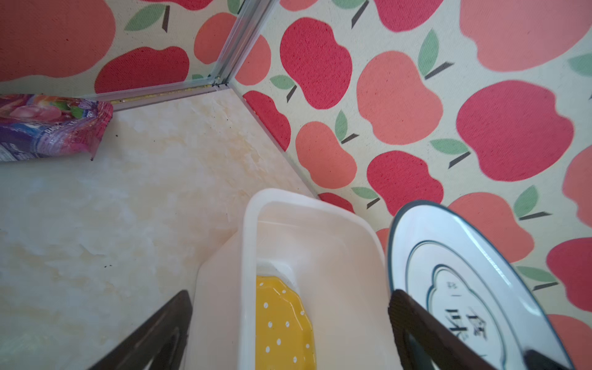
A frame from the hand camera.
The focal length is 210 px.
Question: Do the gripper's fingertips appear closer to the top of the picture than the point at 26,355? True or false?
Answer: true

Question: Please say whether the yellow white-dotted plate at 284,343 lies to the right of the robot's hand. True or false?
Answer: false

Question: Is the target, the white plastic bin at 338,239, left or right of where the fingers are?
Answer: right

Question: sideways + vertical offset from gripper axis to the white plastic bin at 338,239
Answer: 7.3 cm right / 13.8 cm down

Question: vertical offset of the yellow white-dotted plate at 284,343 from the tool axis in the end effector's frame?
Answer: 26.3 cm down

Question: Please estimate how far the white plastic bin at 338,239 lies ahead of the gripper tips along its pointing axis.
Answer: ~19.2 cm

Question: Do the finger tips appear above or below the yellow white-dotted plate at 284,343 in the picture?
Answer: above

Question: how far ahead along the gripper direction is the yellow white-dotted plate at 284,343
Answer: ~11.6 cm

